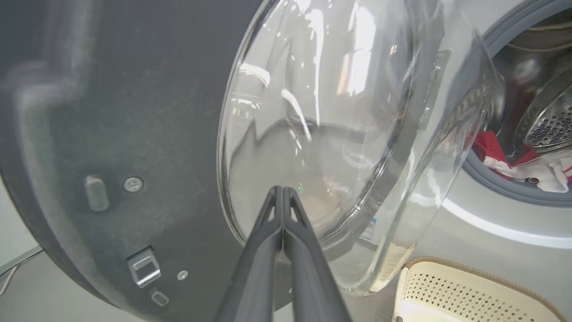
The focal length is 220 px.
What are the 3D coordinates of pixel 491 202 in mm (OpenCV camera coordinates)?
(376, 61, 386)

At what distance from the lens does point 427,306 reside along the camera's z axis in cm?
47.4

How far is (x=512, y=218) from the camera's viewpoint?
375 millimetres

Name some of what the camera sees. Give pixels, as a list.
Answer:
- door (111, 134)

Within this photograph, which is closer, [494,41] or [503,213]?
[494,41]

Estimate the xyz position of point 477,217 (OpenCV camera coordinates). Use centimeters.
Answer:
(36.5, 9.2, 40.5)

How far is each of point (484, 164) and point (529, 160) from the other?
76 mm

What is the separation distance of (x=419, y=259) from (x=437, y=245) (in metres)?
0.050

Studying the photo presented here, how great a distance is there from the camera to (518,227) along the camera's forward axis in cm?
37.3

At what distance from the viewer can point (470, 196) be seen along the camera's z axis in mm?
403

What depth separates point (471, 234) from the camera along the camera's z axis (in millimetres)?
426

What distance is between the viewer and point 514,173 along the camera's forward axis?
0.359 meters

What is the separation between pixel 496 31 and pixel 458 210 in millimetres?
308

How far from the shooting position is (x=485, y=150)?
1.240 feet

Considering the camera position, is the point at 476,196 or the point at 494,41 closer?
the point at 494,41

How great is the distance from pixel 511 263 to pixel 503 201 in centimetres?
14.3

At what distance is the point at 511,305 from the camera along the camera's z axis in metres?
0.385
